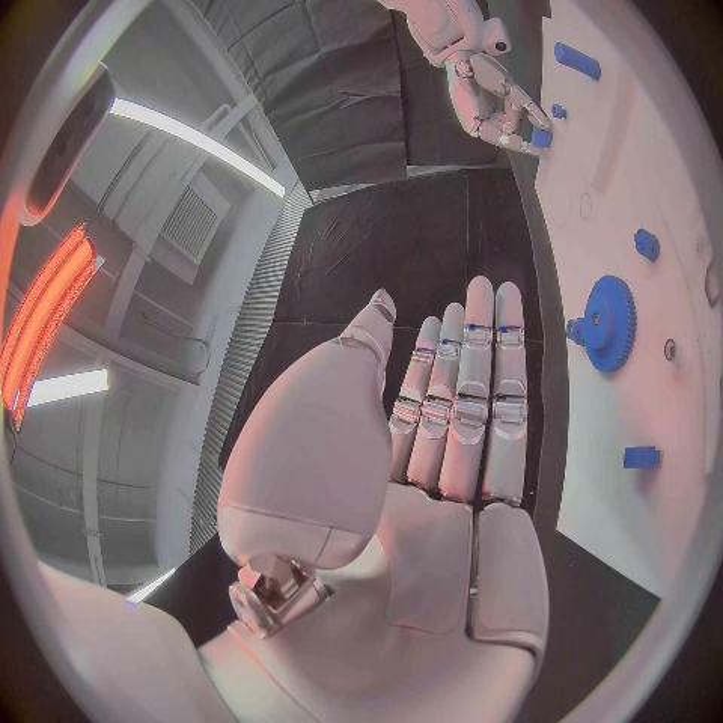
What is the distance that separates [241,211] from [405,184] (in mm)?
2175

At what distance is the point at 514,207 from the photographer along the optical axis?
0.646m

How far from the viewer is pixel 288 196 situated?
5.722 ft

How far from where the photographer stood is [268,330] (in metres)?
1.171

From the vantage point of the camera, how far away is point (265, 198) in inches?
77.79

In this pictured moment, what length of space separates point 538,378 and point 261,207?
2.725m

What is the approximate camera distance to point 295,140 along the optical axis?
88.8cm

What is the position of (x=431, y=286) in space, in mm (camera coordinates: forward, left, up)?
(743, -262, 231)

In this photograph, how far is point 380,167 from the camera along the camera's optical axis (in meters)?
0.982

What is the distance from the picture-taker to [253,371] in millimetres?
1147

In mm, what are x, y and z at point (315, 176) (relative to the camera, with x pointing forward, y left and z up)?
(1124, 318, 978)

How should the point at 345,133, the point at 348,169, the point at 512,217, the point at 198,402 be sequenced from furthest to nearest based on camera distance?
the point at 198,402 > the point at 348,169 > the point at 345,133 > the point at 512,217

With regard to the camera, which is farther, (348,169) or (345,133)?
(348,169)

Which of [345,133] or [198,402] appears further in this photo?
[198,402]

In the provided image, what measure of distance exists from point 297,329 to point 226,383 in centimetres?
81.9

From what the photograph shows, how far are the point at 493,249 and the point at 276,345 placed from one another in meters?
1.126

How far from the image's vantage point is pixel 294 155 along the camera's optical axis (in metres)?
0.984

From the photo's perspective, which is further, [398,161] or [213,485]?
[213,485]

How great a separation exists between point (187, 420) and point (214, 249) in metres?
1.564

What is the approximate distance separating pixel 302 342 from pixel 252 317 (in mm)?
714

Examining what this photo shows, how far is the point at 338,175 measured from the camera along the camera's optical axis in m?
1.090

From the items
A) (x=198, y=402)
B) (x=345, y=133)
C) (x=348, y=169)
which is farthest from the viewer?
(x=198, y=402)

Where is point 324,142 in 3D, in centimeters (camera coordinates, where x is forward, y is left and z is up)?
(88.2, 21.8, 98.1)
